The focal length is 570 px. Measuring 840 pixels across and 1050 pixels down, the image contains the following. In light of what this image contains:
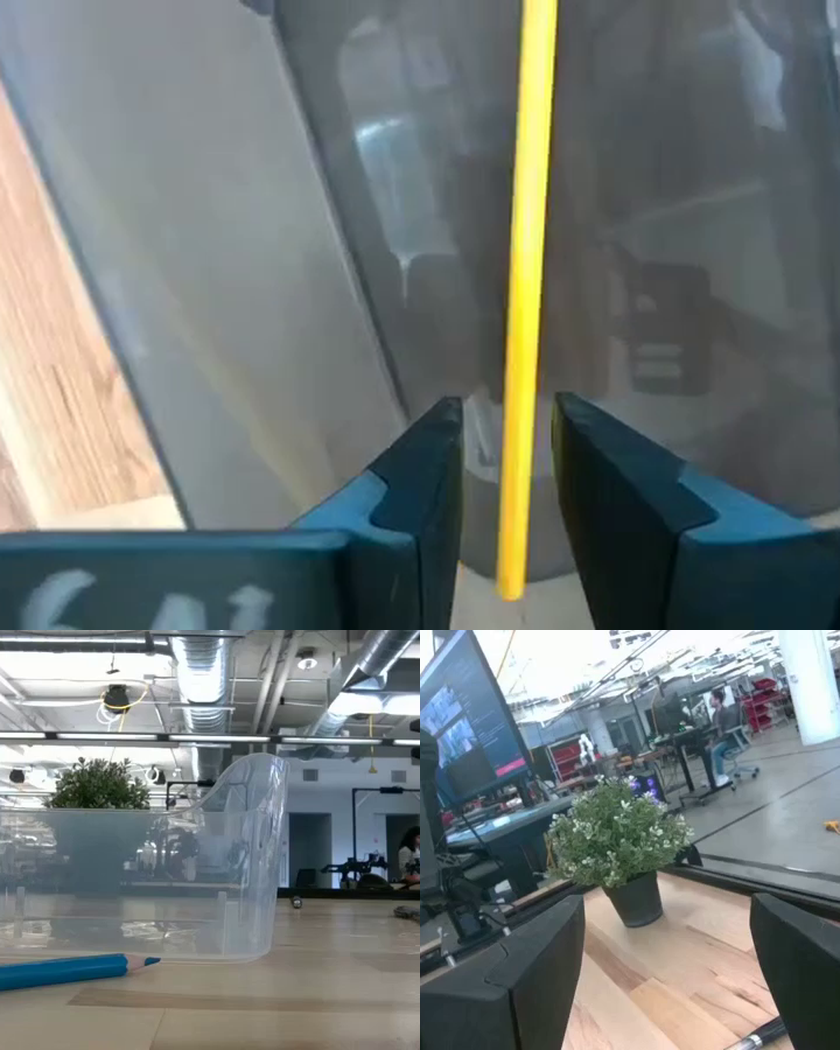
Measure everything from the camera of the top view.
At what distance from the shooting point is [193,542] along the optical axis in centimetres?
3.6

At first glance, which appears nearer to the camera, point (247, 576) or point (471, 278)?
point (247, 576)

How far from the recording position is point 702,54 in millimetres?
129

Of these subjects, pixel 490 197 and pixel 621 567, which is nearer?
pixel 621 567

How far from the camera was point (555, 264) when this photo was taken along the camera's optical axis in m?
0.141

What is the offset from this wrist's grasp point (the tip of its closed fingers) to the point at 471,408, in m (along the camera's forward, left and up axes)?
(0.042, 0.002, -0.005)

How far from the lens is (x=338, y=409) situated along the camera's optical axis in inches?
6.13

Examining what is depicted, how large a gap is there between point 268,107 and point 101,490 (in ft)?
0.387

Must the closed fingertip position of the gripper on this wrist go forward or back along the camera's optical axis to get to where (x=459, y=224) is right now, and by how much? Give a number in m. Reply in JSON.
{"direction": "forward", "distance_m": 0.034}

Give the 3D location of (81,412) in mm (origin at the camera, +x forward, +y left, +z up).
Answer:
(163, 95, -27)

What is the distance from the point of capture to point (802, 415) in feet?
0.465

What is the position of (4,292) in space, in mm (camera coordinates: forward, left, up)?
(158, 112, 6)

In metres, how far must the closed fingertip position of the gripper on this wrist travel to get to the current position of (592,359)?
0.047

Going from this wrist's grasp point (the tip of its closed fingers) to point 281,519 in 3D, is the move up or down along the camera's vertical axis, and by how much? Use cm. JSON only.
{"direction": "down", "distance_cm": 3.8}

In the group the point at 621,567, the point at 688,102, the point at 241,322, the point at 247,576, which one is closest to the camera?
the point at 247,576

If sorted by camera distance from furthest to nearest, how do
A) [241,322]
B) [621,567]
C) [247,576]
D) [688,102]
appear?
1. [241,322]
2. [688,102]
3. [621,567]
4. [247,576]

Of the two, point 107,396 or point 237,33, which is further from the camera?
point 107,396

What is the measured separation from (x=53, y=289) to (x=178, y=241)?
1.51 inches

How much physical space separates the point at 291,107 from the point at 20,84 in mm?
69

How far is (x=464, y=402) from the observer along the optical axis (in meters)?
0.151

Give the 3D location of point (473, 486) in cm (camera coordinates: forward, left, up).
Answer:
(15.5, -1.5, -4.7)

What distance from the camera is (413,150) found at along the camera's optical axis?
0.140 metres

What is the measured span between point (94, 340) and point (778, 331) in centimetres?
18.0

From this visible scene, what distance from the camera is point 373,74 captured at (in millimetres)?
138

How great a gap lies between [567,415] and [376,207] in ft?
0.250

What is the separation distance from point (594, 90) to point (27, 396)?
0.172 metres

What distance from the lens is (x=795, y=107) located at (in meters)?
0.129
